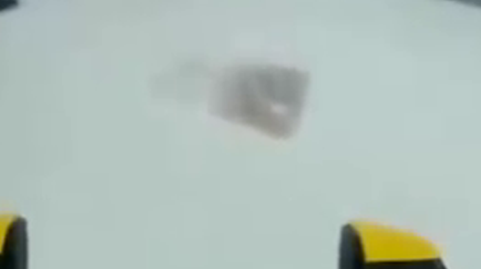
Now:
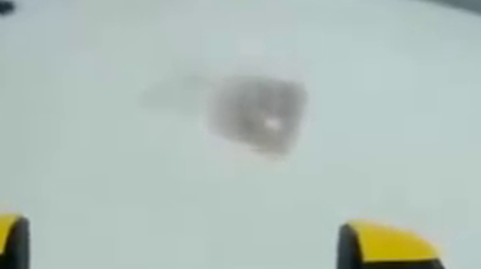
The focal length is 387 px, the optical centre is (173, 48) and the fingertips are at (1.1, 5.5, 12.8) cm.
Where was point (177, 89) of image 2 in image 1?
[179, 78]
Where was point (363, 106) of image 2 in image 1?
[364, 95]
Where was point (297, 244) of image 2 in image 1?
[299, 236]
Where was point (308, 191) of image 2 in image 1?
[311, 180]
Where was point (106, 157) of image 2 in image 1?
[110, 145]
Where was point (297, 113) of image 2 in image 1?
[300, 101]
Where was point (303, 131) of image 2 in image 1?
[305, 121]
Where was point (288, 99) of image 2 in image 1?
[292, 85]
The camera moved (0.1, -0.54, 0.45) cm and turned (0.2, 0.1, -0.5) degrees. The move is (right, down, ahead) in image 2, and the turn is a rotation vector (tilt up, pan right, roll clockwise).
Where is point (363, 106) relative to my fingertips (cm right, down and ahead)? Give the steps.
Same point in image 1: (364, 95)
Lens distortion: too large to triangulate
Estimated depth: about 31.1 cm
Right of the camera: about 16.8 cm
Down from the camera: about 5.1 cm
From the fingertips = (right, down, depth) - fingertips = (16.8, 5.1, 31.1) - (1.1, 5.5, 12.8) = (15.7, -0.4, 18.3) cm
If I closed now, would that point be between the fingertips? no
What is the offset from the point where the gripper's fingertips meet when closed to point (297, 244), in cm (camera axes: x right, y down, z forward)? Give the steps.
Same point in image 1: (299, 236)
Lens distortion: too large to triangulate
Estimated depth: about 17.3 cm
Right of the camera: about 6.4 cm
Down from the camera: about 10.1 cm
From the fingertips = (right, down, depth) - fingertips = (6.4, 10.1, 17.3) - (1.1, 5.5, 12.8) = (5.3, 4.6, 4.5) cm
If I closed now, would that point be between the fingertips? no
